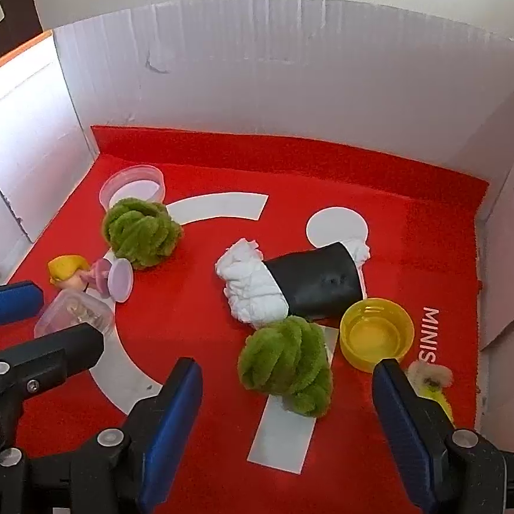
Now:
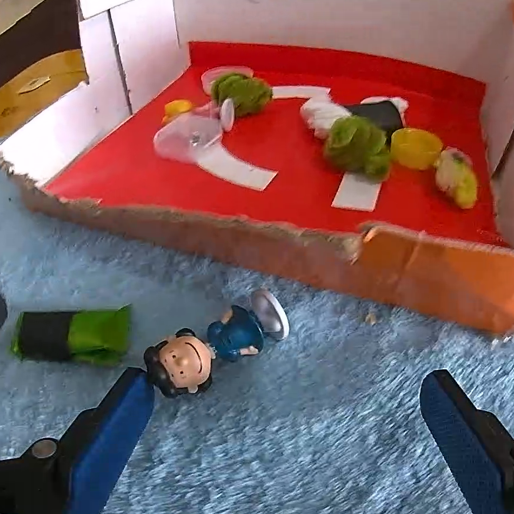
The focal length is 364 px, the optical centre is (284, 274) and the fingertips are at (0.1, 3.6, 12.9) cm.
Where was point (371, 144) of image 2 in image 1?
[300, 375]
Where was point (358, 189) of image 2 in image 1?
[285, 425]
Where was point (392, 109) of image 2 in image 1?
[346, 261]
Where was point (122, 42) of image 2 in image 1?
out of view
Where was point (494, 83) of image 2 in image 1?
[500, 183]
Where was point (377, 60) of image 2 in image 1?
[334, 151]
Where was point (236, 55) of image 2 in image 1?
[150, 146]
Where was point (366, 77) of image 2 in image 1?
[320, 174]
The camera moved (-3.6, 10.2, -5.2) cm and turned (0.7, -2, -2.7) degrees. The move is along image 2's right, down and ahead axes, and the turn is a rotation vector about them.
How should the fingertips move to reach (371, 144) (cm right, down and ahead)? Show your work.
Same point in image 1: (300, 375)
Lens distortion: noticeable, but triangulation still works here
Corrected for the turn = (300, 375) rotated by (-0.7, 2, 2.7) degrees = (308, 381)
Disparity in y = 381 - 144 = 237 px
Pixels from centre = 381 - 274 = 107 px
Depth = (focal length × move down - pixels from centre × move ahead) / disparity = (364 × 10.2 - 107 × (-5.2)) / 237 = (3712.8 - (-556.4)) / 237 = 4269.2 / 237 = 18.0 cm
Right of the camera ≈ 4.6 cm
Down from the camera ≈ -6.9 cm
From the fingertips = (right, down, depth) - fingertips = (4.6, -6.9, 18.0) - (0.1, 3.6, 12.9) = (4.5, -10.5, 5.1) cm
If I closed now, would that point be between the fingertips? no
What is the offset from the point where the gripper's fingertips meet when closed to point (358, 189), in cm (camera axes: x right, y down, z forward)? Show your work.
Same point in image 1: (285, 425)
Lens distortion: small
Corrected for the turn = (285, 425) rotated by (-0.7, 2, 2.7) degrees = (290, 430)
Disparity in y = 430 - 189 = 241 px
Pixels from centre = 430 - 274 = 156 px
Depth = (focal length × move down - pixels from centre × move ahead) / disparity = (364 × 10.2 - 156 × (-5.2)) / 241 = (3712.8 - (-811.2)) / 241 = 4524 / 241 = 18.8 cm
Right of the camera = (x - centre x) × depth / focal length = (358 - 284) × 18.8 / 364 = 3.8 cm
Down from the camera = (y - centre y) × depth / focal length = (189 - 274) × 18.8 / 364 = -4.4 cm
From the fingertips = (right, down, depth) - fingertips = (3.8, -4.4, 18.8) - (0.1, 3.6, 12.9) = (3.7, -8.0, 5.9) cm
If I closed now, would that point be between the fingertips? no
